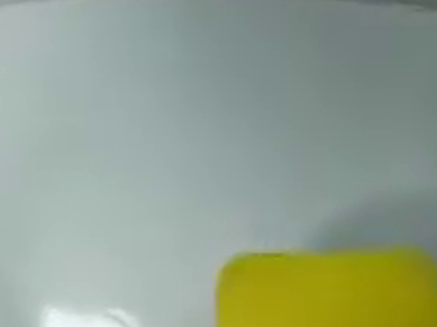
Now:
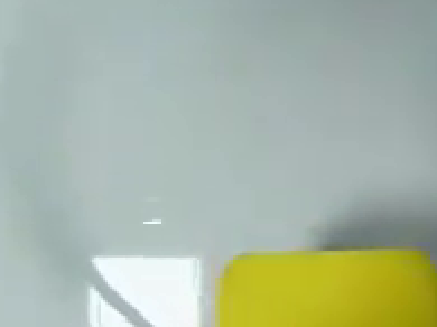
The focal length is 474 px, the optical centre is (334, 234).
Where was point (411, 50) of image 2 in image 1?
out of view
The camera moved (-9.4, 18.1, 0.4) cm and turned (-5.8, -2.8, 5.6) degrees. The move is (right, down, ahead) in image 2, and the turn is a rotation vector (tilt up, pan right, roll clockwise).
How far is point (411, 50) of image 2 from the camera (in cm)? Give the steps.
Same point in image 1: out of view, so can't triangulate
Depth: about 16.0 cm
